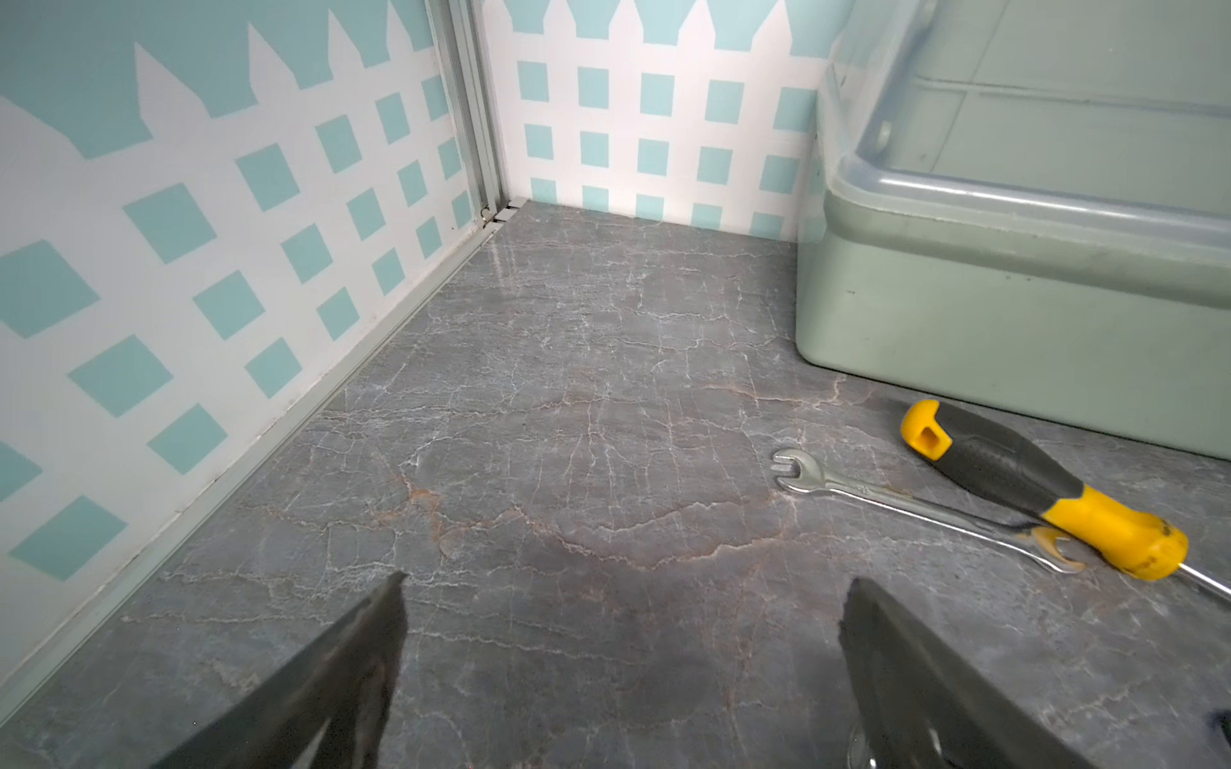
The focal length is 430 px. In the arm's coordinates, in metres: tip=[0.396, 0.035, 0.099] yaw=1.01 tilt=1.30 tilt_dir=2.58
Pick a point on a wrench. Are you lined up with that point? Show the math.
Wrench: at (899, 502)
Spot straight below the gripper: (620, 714)
Offset right in the image ≈ 0.135 m
Offset up in the image ≈ 0.077 m
Image right, in the arm's axes = (cos(yaw), sin(yaw)) = (cos(1.01), sin(1.01)) = (0.532, 0.847)
Image up, in the arm's axes = (-sin(yaw), cos(yaw)) = (-0.847, 0.532)
Move = offset right × image right + offset up × image up = 0.135 × (0.532, 0.847) + 0.077 × (-0.847, 0.532) = (0.007, 0.155) m
New position = tip + move = (0.396, 0.035) + (0.007, 0.155) = (0.403, 0.190) m
Distance to move = √(0.007² + 0.155²) = 0.155 m
Lined up (within 0.02 m)? 0.155 ≥ 0.02, so no
